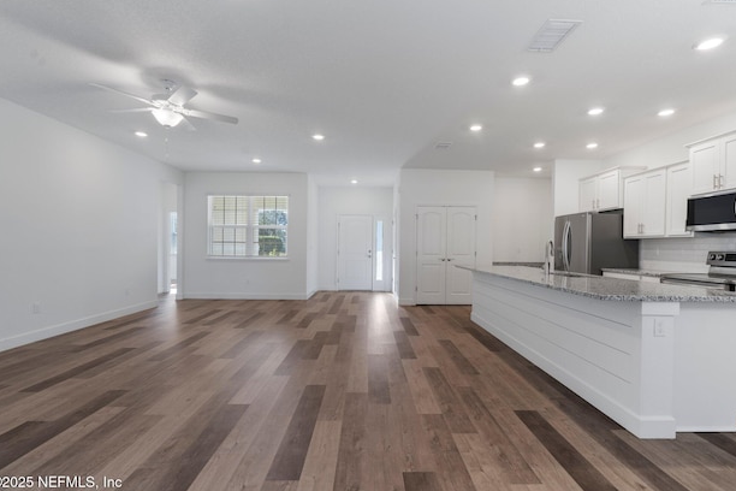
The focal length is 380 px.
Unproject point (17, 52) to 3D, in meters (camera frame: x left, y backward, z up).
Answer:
(2.83, -3.10, 1.56)

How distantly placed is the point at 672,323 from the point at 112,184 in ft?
22.9

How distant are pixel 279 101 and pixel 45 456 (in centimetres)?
344

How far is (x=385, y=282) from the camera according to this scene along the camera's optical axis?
981 cm

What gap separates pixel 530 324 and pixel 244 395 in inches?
110

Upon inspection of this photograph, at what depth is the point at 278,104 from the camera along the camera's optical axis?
412 centimetres

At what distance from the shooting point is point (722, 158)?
3847 millimetres

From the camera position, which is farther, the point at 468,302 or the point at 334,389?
the point at 468,302

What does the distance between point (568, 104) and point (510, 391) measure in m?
3.03

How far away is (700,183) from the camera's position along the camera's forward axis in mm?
4110

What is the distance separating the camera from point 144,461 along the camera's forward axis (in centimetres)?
201

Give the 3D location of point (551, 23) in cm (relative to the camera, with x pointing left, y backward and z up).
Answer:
(-124, -254, 150)

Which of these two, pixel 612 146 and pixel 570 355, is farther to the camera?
pixel 612 146

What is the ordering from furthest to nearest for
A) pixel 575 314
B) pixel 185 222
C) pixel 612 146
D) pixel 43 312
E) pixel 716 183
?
pixel 185 222 → pixel 612 146 → pixel 43 312 → pixel 716 183 → pixel 575 314

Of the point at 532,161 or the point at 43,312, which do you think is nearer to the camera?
the point at 43,312

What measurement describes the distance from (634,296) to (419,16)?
2.23 meters

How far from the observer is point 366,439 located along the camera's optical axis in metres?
2.23

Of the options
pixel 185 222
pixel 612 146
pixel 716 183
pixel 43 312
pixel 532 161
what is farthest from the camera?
pixel 185 222

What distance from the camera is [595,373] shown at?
273 centimetres

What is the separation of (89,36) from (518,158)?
588 centimetres

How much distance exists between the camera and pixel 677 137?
16.0 feet

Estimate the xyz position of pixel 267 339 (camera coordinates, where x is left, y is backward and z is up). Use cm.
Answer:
(123, -461, -116)

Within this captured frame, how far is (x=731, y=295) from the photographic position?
7.52ft
